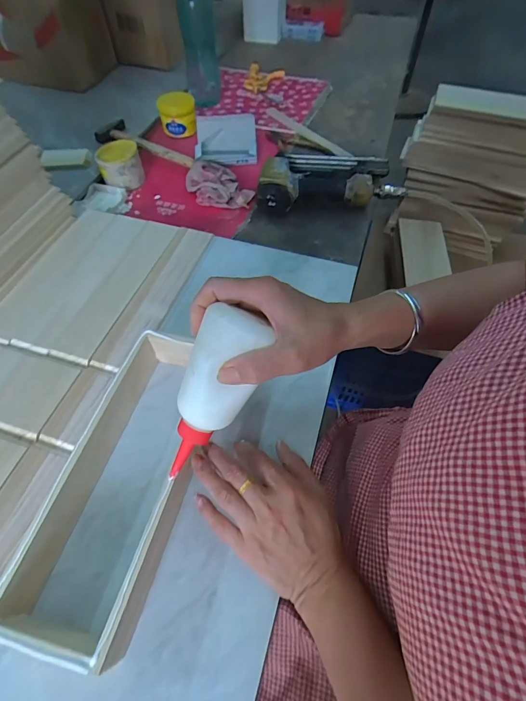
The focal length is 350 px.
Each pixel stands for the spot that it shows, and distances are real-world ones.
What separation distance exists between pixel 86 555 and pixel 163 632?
0.324 feet

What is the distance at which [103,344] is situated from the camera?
17.60 inches

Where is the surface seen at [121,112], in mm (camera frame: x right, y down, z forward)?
(-395, -665, 964)

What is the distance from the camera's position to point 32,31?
2.781 feet

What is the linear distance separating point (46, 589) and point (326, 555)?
0.252 m

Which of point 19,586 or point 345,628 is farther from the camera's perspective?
point 19,586

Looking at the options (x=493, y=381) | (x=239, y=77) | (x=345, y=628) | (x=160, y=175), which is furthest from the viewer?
(x=239, y=77)

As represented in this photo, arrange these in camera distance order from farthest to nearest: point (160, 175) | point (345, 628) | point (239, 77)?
1. point (239, 77)
2. point (160, 175)
3. point (345, 628)

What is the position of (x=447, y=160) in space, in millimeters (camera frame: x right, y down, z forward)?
(414, -428, 776)

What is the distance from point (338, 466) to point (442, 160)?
74.4cm

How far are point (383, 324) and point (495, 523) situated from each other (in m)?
0.178

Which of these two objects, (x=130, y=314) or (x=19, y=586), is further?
(x=130, y=314)

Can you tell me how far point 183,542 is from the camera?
1.088ft

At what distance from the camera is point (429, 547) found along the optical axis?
0.560 feet

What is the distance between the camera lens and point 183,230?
1.851ft

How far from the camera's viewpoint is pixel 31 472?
362mm

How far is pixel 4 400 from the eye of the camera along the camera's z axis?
1.326ft

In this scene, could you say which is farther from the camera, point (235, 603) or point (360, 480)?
point (360, 480)

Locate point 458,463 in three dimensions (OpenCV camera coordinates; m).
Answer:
(0.096, 0.055, 0.169)

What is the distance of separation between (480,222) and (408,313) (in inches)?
29.26

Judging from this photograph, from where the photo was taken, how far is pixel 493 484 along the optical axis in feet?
0.499

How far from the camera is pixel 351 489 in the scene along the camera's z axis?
366 mm

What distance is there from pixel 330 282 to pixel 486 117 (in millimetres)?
554
